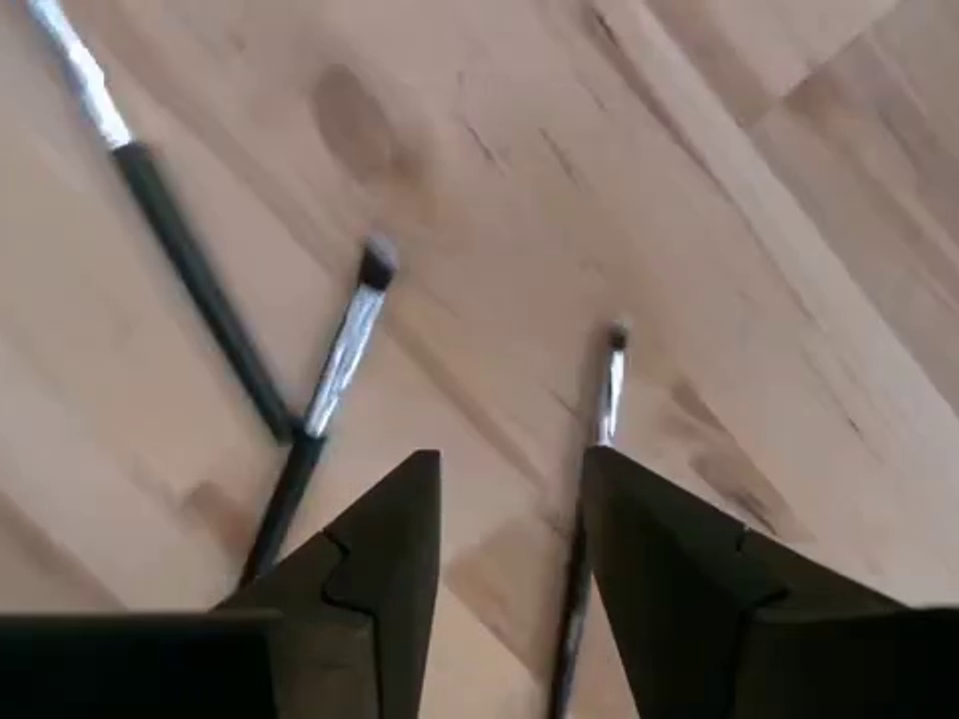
the brush seen at [134, 158] along-axis distance ahead of gripper:
67 mm
the brush seen at [134, 158] sideways distance from gripper:
Left by 89 mm
Up or down in image to aim the jaws at the brush seen at [134, 158]:
Up
